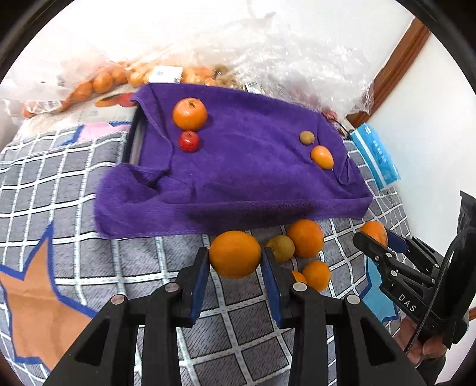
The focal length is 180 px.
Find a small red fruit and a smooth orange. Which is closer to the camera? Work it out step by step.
Small red fruit: pixel (188, 141), depth ≈ 18.5 cm
Smooth orange: pixel (234, 254), depth ≈ 10.5 cm
Compare the depths: 10.5 < 18.5
Closer: smooth orange
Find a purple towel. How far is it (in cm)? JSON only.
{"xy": [253, 178], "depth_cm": 20.9}
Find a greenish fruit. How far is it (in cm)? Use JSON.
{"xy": [307, 137], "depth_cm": 27.1}
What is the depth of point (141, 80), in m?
0.23
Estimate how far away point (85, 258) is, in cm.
11.2
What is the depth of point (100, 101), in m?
0.20
